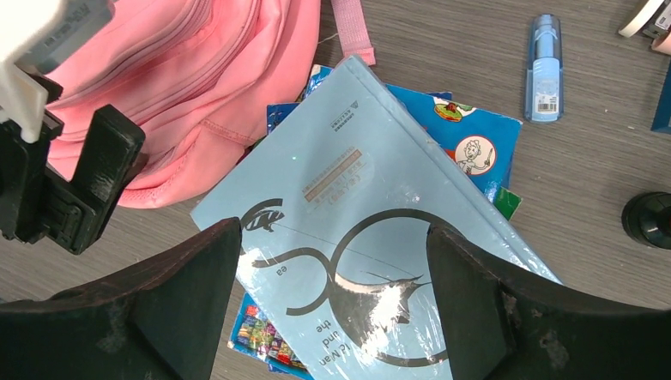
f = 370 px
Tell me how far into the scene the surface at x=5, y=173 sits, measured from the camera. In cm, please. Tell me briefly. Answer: The surface at x=5, y=173 has a depth from the camera of 16.6 centimeters.
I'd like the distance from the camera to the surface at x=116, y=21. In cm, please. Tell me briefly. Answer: The distance between the lens and the surface at x=116, y=21 is 25.2 centimeters.
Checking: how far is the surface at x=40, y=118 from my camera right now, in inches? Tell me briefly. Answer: The depth of the surface at x=40, y=118 is 5.9 inches.
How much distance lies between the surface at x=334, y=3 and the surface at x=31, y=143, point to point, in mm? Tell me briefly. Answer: Measured point to point, the surface at x=334, y=3 and the surface at x=31, y=143 are 263 millimeters apart.
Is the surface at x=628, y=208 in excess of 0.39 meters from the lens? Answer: no
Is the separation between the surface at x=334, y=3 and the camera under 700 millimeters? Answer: yes
